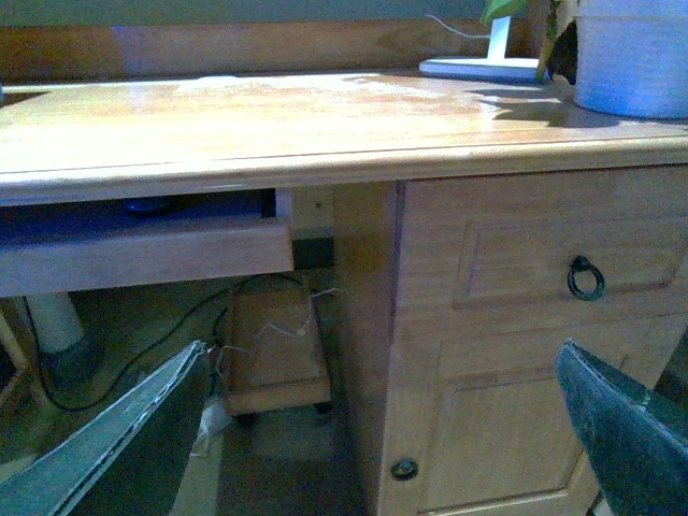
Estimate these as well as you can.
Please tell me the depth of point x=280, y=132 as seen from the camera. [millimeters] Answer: It's about 408 millimeters away.
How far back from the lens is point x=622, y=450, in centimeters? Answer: It's 8.1 centimeters away.
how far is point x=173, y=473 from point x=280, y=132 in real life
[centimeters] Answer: Somewhere around 36.5 centimeters.
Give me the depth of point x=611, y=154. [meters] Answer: Roughly 0.377 meters.
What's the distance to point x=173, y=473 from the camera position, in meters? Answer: Approximately 0.085 meters.
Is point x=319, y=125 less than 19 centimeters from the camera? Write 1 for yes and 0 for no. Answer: 0
